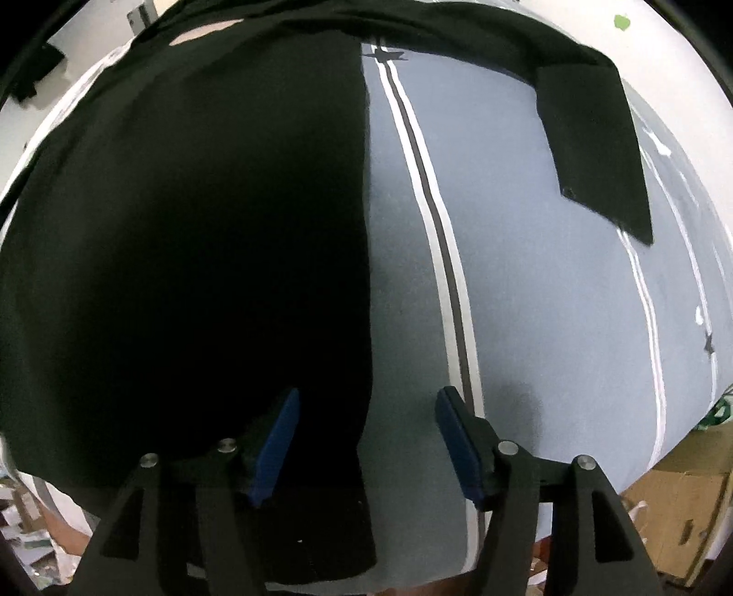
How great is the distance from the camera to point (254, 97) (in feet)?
0.40

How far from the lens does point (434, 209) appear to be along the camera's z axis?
15.8 centimetres

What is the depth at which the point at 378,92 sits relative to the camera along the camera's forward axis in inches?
7.33

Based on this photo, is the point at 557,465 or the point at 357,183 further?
the point at 357,183

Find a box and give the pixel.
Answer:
[678, 504]

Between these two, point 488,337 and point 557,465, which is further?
point 488,337

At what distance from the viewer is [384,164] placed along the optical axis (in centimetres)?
16.4

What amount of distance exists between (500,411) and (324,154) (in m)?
0.17

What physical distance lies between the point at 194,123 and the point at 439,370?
0.627 ft

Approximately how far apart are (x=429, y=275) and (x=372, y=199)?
0.186ft

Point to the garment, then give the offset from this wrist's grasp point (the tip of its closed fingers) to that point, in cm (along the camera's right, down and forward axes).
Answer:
(183, 229), offset (-8.6, -7.9, -2.2)

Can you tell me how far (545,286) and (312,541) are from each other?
192 mm

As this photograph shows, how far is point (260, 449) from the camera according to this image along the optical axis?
2.86 inches

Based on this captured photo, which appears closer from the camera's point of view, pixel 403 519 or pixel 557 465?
pixel 557 465

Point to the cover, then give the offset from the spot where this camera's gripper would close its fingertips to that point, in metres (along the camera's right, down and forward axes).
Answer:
[550, 275], offset (0.115, -0.065, 0.021)

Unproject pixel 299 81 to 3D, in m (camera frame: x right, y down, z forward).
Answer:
(-0.044, -0.156, 0.132)

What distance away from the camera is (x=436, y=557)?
112 millimetres

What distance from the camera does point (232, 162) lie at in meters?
0.12

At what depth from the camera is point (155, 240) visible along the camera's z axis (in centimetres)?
10.2

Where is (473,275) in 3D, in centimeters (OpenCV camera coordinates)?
(5.9, -2.5, 14.9)
